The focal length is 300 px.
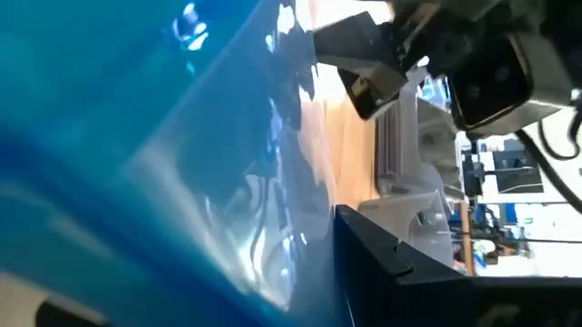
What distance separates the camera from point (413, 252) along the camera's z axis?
6.8 centimetres

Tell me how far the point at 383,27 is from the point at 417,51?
1.05 inches

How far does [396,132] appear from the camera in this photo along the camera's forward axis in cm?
39.2

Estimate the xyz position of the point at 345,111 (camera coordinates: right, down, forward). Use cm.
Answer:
(5.6, -5.8, 32.3)

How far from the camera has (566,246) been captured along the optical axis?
2.527m

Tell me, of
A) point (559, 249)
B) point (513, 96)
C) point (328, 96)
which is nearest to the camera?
point (513, 96)

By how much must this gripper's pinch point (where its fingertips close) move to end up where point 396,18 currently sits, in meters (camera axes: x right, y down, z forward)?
(0.054, -0.111, 0.077)

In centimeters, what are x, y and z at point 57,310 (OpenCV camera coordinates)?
(-3.0, 1.8, 3.7)

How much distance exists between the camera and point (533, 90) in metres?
0.155

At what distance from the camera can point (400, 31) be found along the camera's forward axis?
18.5 centimetres

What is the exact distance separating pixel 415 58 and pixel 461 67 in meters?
0.028

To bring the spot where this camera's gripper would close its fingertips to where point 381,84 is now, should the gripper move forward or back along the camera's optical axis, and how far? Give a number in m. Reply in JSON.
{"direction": "forward", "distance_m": 0.086}

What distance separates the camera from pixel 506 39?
163mm

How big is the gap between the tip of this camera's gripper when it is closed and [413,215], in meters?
0.231

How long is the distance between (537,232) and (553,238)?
4.44 inches

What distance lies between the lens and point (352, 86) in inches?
9.31

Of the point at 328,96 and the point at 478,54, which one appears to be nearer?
the point at 478,54

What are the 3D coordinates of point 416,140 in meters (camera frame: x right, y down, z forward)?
(0.158, -0.031, 0.379)

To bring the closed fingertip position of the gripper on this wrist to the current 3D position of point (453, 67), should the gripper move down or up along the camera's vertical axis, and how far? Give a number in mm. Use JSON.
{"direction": "up", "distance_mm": 78}

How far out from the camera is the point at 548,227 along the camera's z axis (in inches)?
103.63

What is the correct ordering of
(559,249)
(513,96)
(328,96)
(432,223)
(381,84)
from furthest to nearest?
1. (559,249)
2. (432,223)
3. (328,96)
4. (381,84)
5. (513,96)

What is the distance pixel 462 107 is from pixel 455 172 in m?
0.281

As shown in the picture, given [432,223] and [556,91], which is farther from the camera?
[432,223]

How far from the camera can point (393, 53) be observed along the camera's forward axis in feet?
0.606

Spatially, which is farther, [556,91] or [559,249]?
[559,249]

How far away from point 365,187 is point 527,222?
3183 mm

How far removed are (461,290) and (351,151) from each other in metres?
0.297
